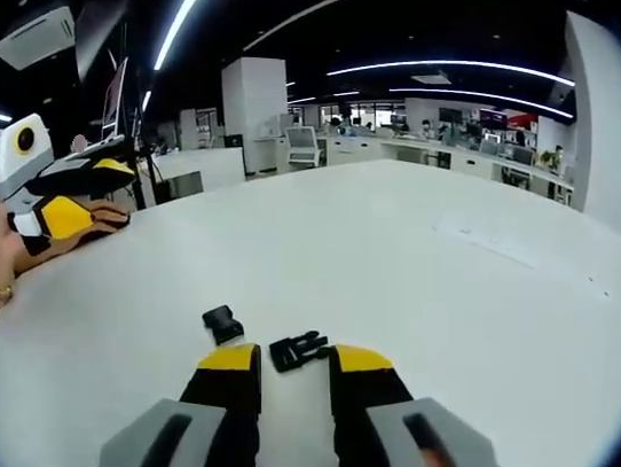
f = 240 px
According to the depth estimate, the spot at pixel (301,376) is 0.4 ft from the camera.
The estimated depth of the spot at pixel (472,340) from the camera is 0.4 ft.
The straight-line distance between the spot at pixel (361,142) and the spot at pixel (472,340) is 9.3 ft.
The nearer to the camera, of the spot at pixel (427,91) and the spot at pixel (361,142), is the spot at pixel (361,142).
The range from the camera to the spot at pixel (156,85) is 13.0 ft.
